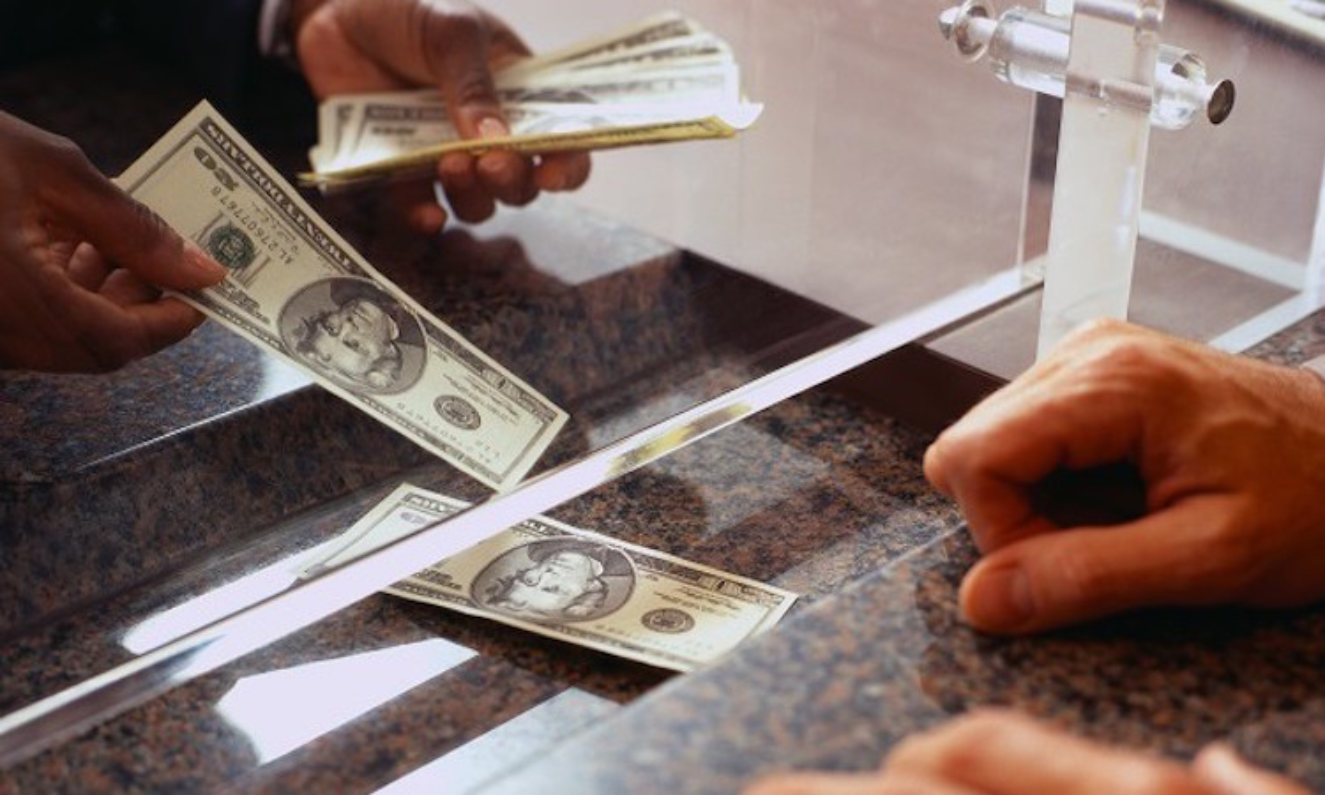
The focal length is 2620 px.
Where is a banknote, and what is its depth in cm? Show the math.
Position in the image: (573, 587)
Edge pixels: (336, 541), (771, 626)
Size in pixels = sqrt((771 - 336)**2 + (626 - 541)**2) = 443 px
Actual size ~ 14.3 cm
Distance = focal length * actual size / size in pixels = 2620 * 14.3 / 443 = 84.6 cm
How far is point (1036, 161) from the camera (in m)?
0.974
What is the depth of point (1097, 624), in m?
0.730
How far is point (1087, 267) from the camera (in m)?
0.889
